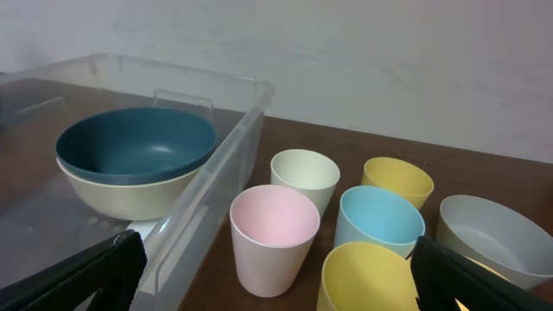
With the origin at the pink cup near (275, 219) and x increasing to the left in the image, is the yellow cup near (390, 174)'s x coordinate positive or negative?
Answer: Negative.
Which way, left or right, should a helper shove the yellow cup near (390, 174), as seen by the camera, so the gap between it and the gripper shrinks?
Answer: Left.
